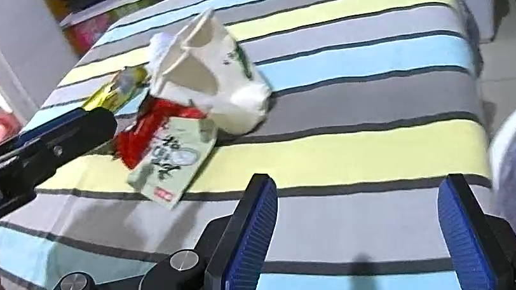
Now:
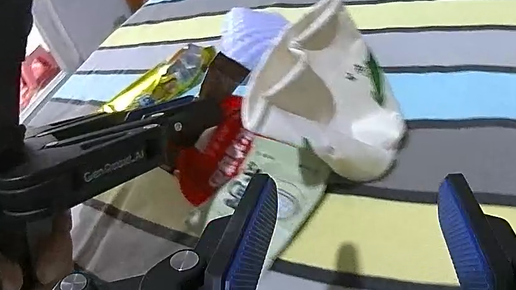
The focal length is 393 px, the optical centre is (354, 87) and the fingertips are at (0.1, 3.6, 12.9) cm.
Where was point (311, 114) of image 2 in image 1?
[198, 88]
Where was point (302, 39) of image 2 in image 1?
[189, 39]
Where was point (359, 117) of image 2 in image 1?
[236, 90]
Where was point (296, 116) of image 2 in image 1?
[186, 88]
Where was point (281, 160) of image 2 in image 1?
[190, 130]
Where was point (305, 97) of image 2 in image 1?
[192, 76]
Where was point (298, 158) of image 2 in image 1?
[199, 126]
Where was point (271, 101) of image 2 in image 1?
[166, 78]
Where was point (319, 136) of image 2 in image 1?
[206, 103]
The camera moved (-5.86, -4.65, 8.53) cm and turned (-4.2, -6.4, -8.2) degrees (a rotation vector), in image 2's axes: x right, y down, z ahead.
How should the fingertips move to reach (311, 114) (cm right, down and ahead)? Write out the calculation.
In image 1: (198, 88)
Lens distortion: small
Corrected for the turn = (198, 88) rotated by (4.2, 6.4, 8.2) degrees = (250, 41)
Shift in y = 41 - 114 = -73 px
Pixels from centre = 41 - 87 = -46 px
Depth = (focal length * move down - pixels from centre * move ahead) / shift = (393 * (-4.65) - (-46) * 8.53) / (-73) = (-1827.45 - (-392.38)) / (-73) = -1435.07 / (-73) = 19.7 cm
Right of the camera = (x - centre x) * depth / focal length = (311 - 354) * 19.7 / 393 = -2.2 cm
Down from the camera = (y - centre y) * depth / focal length = (114 - 87) * 19.7 / 393 = 1.4 cm
From the fingertips = (right, down, depth) - fingertips = (-2.2, 1.4, 19.7) - (0.1, 3.6, 12.9) = (-2.3, -2.2, 6.8) cm
If I closed now, would that point be between the fingertips? no
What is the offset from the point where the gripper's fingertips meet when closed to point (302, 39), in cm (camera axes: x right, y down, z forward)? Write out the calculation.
In image 1: (189, 39)
Lens distortion: too large to triangulate
Depth ~ 19.4 cm
Right of the camera = (x - centre x) * depth / focal length = (302 - 354) * 19.4 / 393 = -2.6 cm
Down from the camera = (y - centre y) * depth / focal length = (39 - 87) * 19.4 / 393 = -2.4 cm
From the fingertips = (right, down, depth) - fingertips = (-2.6, -2.4, 19.4) - (0.1, 3.6, 12.9) = (-2.7, -6.0, 6.5) cm
If I closed now, would that point be between the fingertips? no
